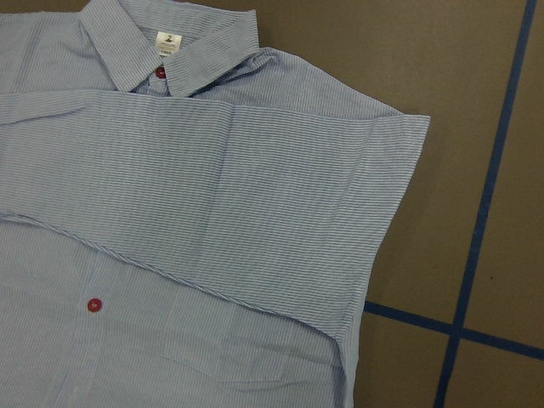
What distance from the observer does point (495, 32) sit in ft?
1.316

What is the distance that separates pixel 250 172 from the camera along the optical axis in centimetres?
38.4

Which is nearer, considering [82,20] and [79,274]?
[79,274]

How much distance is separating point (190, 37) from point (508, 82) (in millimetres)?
326

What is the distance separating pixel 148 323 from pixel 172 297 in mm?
31

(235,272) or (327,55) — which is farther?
(327,55)

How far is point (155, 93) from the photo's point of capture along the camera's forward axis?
0.399 metres

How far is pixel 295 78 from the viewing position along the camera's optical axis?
39.6 centimetres

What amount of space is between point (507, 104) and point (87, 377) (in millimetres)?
482

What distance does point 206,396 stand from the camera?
0.350 m

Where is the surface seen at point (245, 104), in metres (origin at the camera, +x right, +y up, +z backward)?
(-0.028, 0.100, -0.400)

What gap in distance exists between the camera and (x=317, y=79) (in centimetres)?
39.9

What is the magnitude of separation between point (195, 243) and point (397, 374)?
0.224m

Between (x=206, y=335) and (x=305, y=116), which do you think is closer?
(x=206, y=335)

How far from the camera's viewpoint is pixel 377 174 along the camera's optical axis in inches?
14.70

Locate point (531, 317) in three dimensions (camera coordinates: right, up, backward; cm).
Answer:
(24.2, -10.7, -36.6)

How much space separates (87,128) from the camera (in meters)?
0.390

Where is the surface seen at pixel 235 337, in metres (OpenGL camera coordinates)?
(-0.035, -0.124, -0.362)

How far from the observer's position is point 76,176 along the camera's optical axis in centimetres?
38.4

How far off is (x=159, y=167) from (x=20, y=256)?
15.7 cm

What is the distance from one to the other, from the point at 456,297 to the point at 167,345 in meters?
0.274
